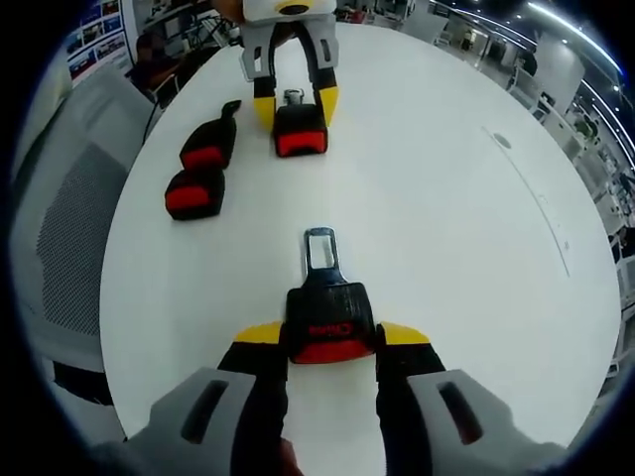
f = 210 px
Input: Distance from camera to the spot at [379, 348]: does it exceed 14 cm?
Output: no
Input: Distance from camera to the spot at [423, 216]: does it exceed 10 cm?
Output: yes
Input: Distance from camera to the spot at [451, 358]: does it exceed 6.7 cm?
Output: yes
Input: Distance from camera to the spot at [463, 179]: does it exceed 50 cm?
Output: no
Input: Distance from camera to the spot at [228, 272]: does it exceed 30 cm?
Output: no
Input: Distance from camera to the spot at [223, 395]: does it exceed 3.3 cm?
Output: yes
